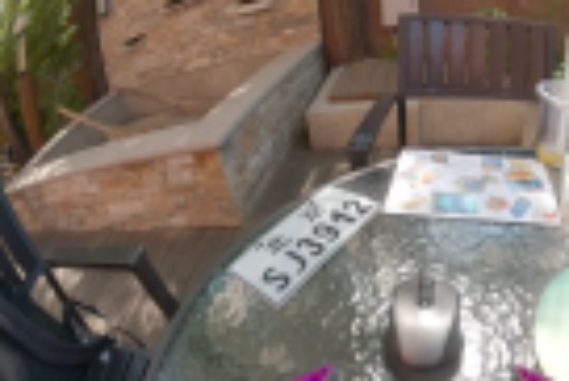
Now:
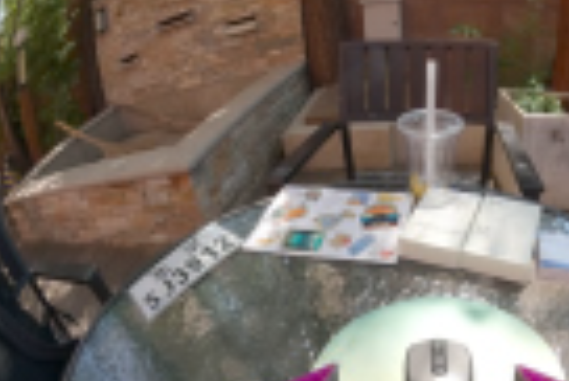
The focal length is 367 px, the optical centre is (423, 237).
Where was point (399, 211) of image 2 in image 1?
[539, 176]
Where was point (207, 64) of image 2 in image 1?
[217, 44]
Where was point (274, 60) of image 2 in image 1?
[288, 39]
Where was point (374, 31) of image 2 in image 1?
[391, 10]
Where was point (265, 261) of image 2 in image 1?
[419, 225]
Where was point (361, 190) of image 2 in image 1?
[490, 155]
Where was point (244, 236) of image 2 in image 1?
[380, 199]
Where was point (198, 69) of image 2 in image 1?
[208, 48]
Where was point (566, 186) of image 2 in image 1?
out of view
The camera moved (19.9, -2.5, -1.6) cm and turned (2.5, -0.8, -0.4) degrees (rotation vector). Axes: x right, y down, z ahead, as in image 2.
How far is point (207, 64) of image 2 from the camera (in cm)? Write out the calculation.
Same point in image 1: (217, 44)
Lens distortion: too large to triangulate
Depth by eye ≈ 271.7 cm
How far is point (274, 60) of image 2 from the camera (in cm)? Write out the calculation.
Same point in image 1: (288, 39)
Lens distortion: too large to triangulate
Depth by eye ≈ 275.1 cm
